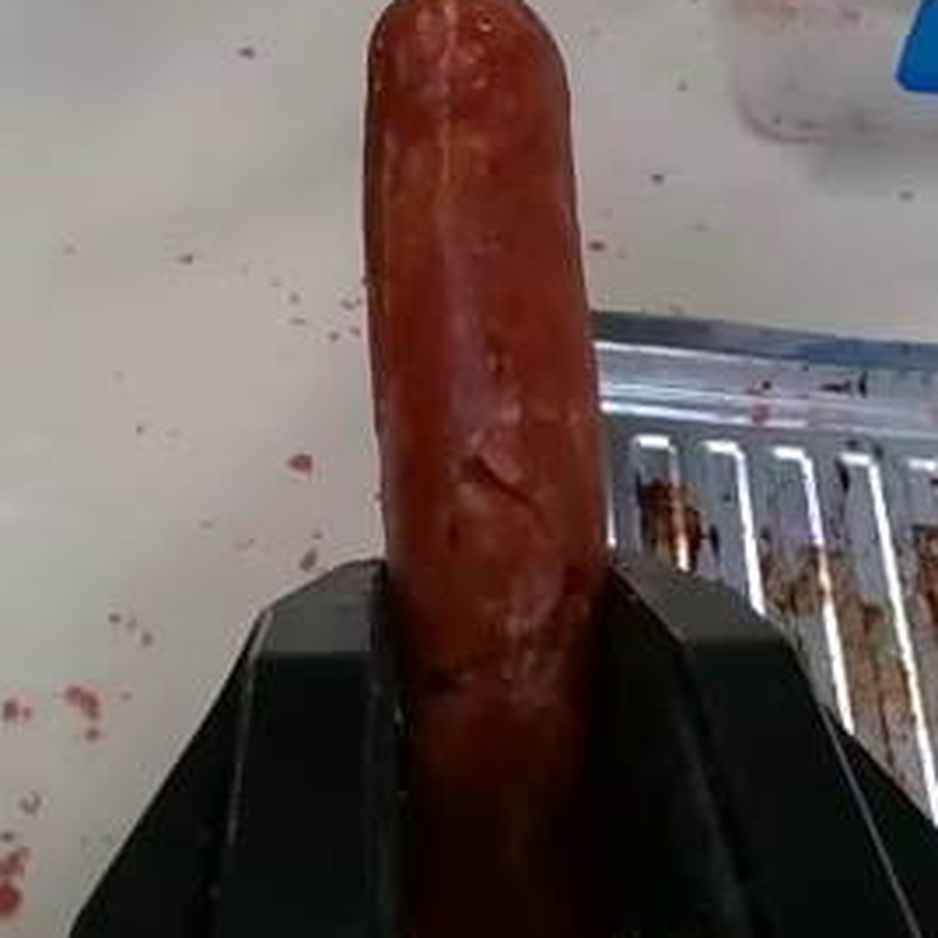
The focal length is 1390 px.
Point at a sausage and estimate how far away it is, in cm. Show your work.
Position in the image: (481, 327)
Edges: (396, 626), (592, 617)
Size in pixels = sqrt((592 - 396)^2 + (626 - 617)^2) = 196 px
True size ≈ 1.2 cm
Depth = focal length * true size / size in pixels = 1390 * 1.2 / 196 = 8.5 cm
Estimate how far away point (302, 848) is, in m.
0.07
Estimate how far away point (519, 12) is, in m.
0.10
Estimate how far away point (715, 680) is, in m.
0.08
